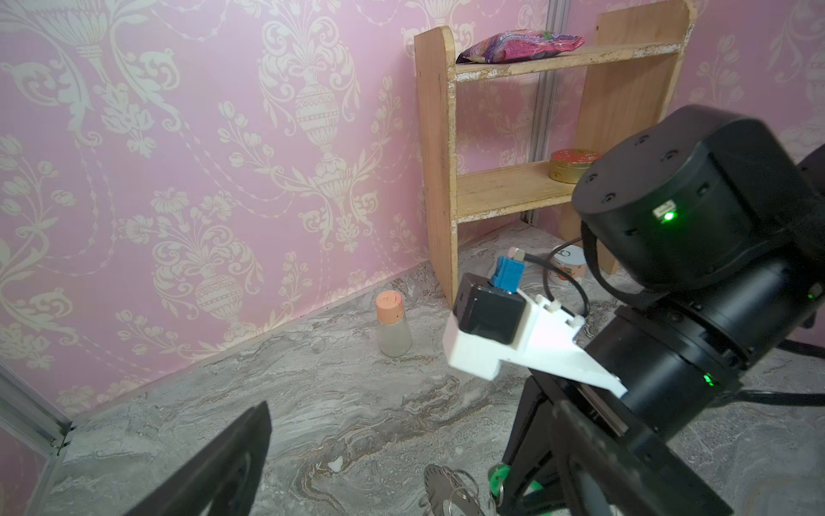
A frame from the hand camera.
**Question:** The bottle @ (393, 328): still ahead of the fingertips after they advance 80 centimetres in the direction they face?
[A] No
[B] Yes
**Answer:** [A] No

**Question:** How far is the bottle @ (393, 328) displaced sideways from the gripper fingers?
[A] 2 centimetres to the left
[B] 2 centimetres to the right
**Answer:** [A] 2 centimetres to the left

